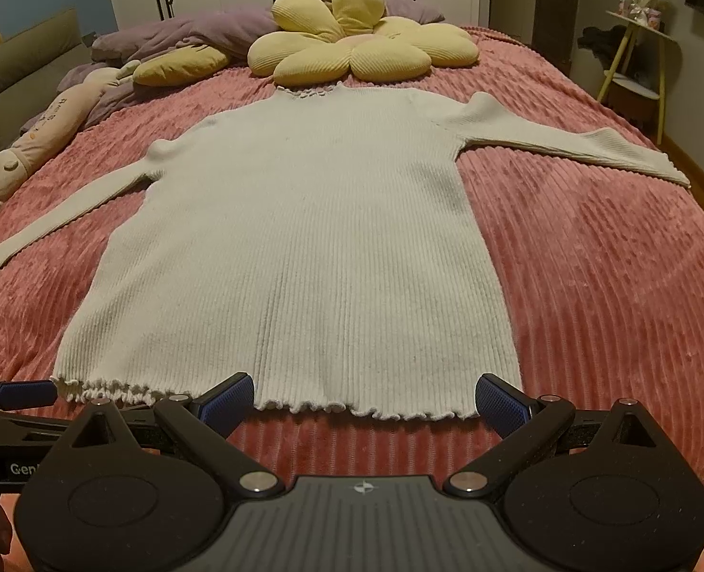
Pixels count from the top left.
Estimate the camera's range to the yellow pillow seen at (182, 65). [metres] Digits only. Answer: 0.741
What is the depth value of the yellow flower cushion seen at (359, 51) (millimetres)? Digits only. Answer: 593
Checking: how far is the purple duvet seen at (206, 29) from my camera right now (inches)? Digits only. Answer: 30.1
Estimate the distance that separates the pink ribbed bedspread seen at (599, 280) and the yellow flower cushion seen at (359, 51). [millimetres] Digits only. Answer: 606
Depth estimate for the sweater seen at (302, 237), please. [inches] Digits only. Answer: 12.1
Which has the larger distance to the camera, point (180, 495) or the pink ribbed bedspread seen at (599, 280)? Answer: pink ribbed bedspread seen at (599, 280)
